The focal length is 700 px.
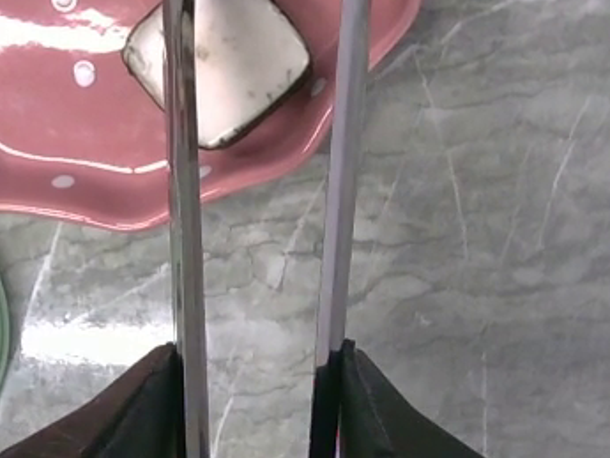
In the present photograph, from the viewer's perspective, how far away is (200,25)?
19.0cm

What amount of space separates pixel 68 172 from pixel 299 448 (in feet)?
0.392

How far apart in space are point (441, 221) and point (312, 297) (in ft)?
0.159

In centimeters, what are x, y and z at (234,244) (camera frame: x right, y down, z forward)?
(-2.3, 0.5, 22.9)

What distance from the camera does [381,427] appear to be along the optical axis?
0.315 feet

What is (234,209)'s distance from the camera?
228 millimetres

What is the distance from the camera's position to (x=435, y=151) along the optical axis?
224 millimetres

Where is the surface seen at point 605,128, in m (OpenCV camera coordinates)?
(0.094, -0.031, 0.222)

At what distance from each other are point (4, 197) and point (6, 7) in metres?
0.059

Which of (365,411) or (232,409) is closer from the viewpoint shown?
(365,411)

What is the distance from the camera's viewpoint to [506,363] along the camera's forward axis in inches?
9.07

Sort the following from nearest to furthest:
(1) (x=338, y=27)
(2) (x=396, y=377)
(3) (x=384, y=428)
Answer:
(3) (x=384, y=428)
(1) (x=338, y=27)
(2) (x=396, y=377)

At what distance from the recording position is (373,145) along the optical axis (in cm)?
22.5

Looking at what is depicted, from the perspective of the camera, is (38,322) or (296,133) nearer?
(296,133)

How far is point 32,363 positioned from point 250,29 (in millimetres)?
136

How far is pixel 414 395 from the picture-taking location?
233mm

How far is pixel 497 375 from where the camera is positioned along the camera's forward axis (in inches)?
9.09

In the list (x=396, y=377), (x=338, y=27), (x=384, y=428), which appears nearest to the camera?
(x=384, y=428)

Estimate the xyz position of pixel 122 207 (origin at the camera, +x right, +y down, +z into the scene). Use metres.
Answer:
(-0.055, -0.006, 0.210)

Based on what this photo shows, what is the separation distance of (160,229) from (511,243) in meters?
0.115

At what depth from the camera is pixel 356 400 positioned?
11.1 cm

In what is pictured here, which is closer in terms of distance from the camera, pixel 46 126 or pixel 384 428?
pixel 384 428
